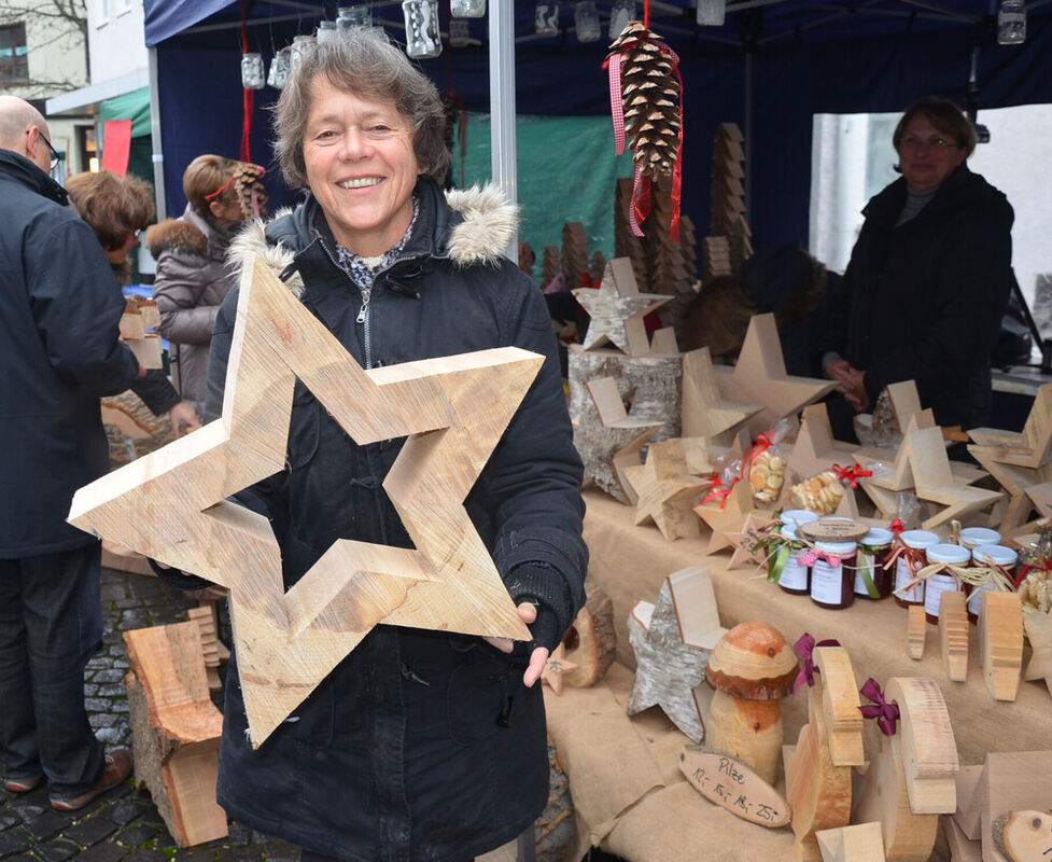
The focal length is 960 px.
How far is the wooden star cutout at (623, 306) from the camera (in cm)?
284.4
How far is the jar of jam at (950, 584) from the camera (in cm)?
187.2
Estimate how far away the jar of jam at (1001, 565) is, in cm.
185.5
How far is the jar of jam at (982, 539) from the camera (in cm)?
197.7
